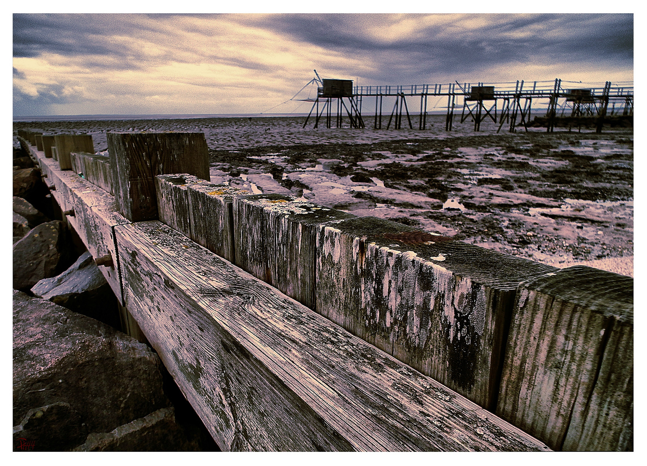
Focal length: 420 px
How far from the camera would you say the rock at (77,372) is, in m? 1.40
